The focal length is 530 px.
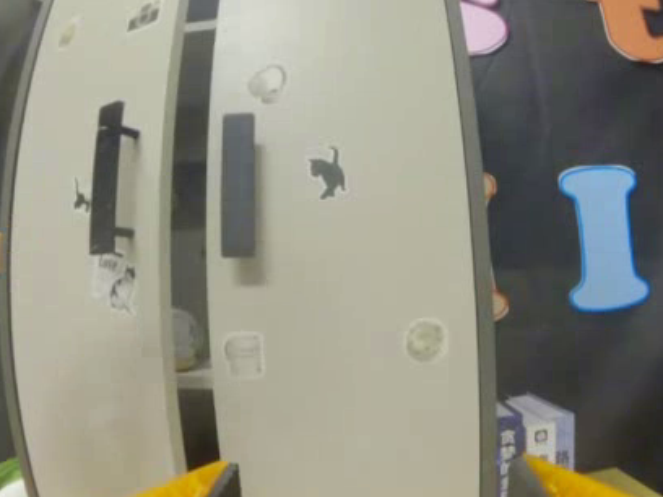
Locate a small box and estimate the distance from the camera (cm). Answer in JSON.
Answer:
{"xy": [541, 436], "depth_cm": 52.9}

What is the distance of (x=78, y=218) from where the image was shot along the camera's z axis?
0.45 meters

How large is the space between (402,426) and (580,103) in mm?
846

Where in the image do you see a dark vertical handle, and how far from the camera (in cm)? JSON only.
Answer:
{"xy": [238, 184], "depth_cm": 44.8}

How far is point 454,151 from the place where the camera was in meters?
0.51

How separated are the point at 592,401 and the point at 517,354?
202 mm

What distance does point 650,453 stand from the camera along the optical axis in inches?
34.98

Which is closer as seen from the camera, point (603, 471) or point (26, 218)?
point (26, 218)

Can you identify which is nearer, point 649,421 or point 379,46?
point 379,46

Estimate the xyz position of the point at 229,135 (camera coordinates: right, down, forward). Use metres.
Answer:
(-0.092, -0.114, 0.449)

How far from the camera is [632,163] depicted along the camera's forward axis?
0.91m

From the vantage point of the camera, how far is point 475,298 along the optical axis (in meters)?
0.49

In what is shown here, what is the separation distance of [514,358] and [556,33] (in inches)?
31.00

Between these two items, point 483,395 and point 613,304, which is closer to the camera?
point 483,395

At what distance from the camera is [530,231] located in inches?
37.16

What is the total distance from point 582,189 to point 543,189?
0.08 metres

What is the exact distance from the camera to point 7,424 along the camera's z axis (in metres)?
0.73

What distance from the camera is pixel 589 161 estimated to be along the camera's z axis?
3.059 feet

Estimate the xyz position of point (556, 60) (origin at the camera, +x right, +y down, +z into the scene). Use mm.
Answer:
(469, -455, 963)
